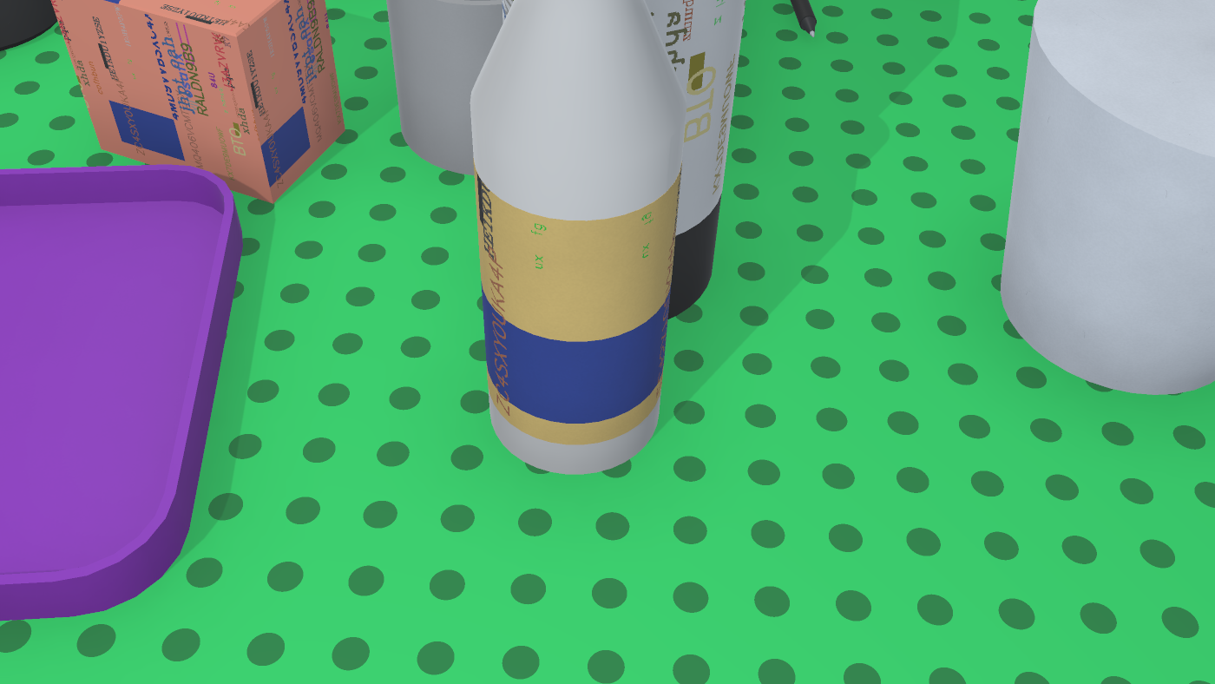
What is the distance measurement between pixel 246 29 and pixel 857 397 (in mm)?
248

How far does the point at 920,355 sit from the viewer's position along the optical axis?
0.424 m

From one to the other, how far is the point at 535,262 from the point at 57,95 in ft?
1.007

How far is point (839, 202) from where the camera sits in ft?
1.582

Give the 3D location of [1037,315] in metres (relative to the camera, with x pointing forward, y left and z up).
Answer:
(0.416, -0.149, 0.009)

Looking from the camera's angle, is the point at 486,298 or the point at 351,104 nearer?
the point at 486,298

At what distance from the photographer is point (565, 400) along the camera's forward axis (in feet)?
1.171

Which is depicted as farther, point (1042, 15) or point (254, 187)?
point (254, 187)

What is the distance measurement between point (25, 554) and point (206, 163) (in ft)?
0.583

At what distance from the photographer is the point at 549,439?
371mm

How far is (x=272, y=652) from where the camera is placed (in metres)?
0.336

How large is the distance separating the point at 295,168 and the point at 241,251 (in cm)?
4.6

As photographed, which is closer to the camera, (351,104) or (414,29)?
(414,29)

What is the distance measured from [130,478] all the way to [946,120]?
0.361 metres

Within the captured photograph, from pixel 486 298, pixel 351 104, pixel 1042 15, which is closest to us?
pixel 486 298

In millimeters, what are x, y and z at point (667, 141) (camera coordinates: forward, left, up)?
(303, -15, 51)

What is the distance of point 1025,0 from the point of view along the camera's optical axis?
1.961 ft

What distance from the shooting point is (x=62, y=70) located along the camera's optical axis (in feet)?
1.743

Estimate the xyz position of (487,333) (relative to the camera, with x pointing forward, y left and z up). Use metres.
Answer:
(0.363, 0.036, 0.002)

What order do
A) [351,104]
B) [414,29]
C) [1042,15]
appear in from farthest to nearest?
1. [351,104]
2. [414,29]
3. [1042,15]

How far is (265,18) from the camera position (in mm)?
429

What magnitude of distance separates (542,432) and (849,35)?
0.976 feet

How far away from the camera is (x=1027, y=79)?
0.383 m
